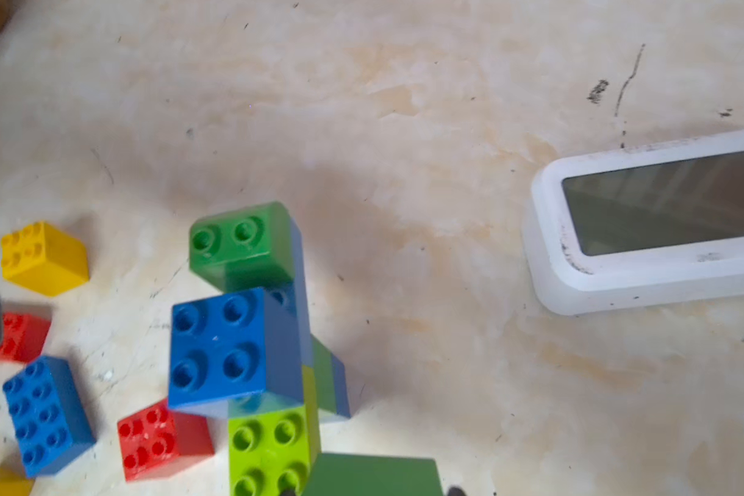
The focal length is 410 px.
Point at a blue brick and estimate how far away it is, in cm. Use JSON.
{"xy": [55, 435], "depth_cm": 24.9}
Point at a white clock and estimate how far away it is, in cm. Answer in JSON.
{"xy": [713, 216], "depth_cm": 20.2}
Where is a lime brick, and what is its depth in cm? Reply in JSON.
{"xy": [274, 442], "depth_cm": 14.9}
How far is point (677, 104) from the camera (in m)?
0.28
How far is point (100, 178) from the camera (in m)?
0.34
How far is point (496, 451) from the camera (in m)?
0.23
